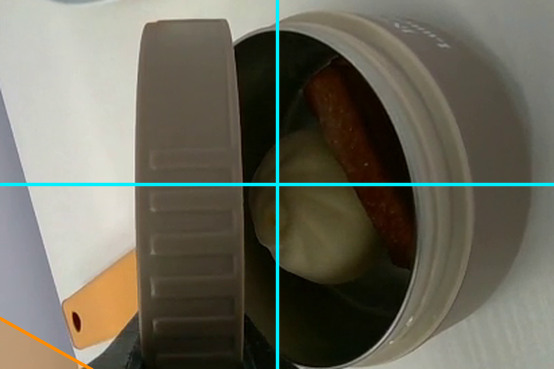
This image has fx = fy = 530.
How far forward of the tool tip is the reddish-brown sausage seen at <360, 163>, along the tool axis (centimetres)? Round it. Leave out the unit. 4
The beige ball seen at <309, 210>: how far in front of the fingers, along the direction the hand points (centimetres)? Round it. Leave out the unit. 5
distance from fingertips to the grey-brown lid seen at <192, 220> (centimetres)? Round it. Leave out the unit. 5
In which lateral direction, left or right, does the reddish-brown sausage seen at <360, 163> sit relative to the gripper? right
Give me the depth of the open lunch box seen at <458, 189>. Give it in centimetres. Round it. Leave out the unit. 13
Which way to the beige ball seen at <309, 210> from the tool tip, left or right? right
